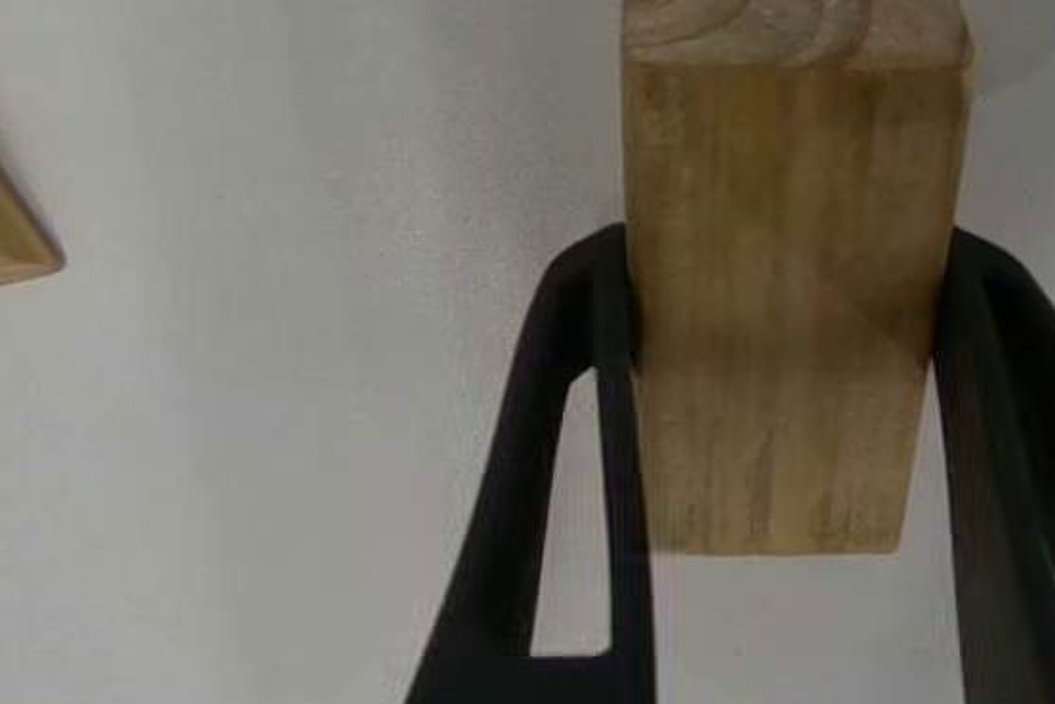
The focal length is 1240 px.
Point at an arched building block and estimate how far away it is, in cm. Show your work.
Pixel: (794, 113)
Endpoints: (626, 241), (951, 241)
Size in the image = 951 − 626 = 325 px
Actual size ≈ 2.8 cm
Depth = focal length × actual size / size in the image = 1240 × 2.8 / 325 = 10.7 cm
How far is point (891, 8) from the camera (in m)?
0.103
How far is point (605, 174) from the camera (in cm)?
14.3
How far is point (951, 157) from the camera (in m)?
0.103
